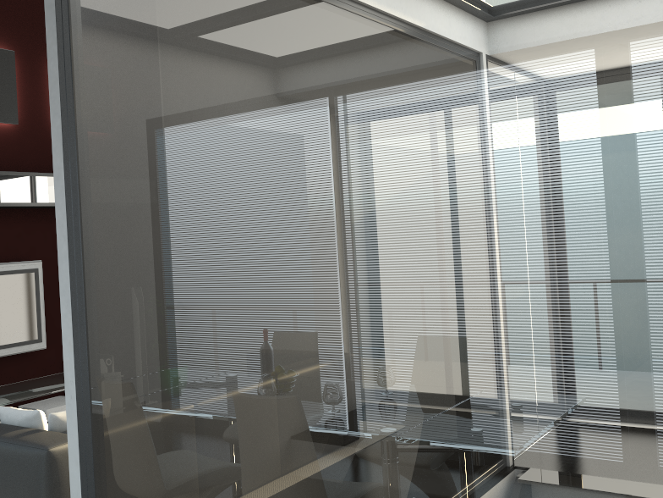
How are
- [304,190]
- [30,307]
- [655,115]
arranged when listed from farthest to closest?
[30,307], [304,190], [655,115]

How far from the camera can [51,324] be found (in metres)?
7.06

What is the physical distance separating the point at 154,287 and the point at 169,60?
0.60 metres

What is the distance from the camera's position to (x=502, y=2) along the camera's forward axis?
142 centimetres

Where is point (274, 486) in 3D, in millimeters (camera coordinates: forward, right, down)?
(1796, -135, 560)

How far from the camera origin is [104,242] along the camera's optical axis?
2.10m

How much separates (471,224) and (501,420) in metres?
0.38

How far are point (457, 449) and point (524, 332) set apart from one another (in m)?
0.28

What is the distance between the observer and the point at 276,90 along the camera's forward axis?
5.69ft

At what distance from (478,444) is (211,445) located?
0.72 metres

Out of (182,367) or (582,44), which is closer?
(582,44)

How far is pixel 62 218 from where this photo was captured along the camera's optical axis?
2189mm

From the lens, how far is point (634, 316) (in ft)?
4.35

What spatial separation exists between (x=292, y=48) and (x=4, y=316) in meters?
5.58

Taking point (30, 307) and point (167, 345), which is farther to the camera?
point (30, 307)

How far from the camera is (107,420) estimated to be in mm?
2122

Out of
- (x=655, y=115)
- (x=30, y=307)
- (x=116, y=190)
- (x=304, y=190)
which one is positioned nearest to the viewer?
(x=655, y=115)

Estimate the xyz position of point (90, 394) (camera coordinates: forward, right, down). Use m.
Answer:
(2.16, -0.69, 0.42)

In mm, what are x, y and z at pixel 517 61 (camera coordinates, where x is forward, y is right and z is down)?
(1414, 351, -355)

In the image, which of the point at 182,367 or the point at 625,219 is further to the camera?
the point at 182,367

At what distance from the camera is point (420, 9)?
152 cm

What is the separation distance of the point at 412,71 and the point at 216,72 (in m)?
0.54

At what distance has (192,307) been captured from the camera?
192cm
